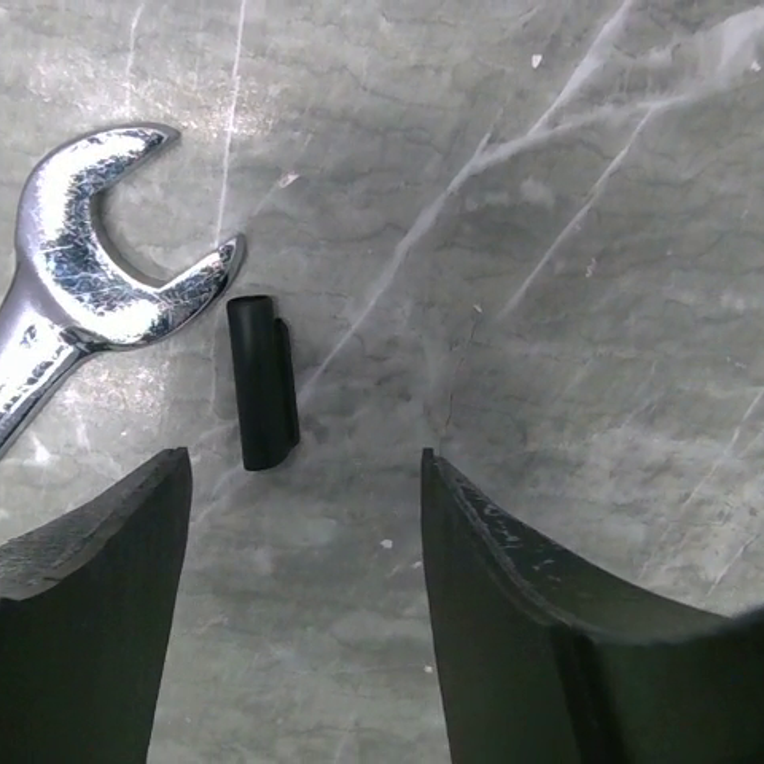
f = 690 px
[INFO] forward TCP travel left to the cap at (x=261, y=382): 0.025 m.
[INFO] fingertips to the wrench at (x=58, y=303) along approach axis: 0.033 m.
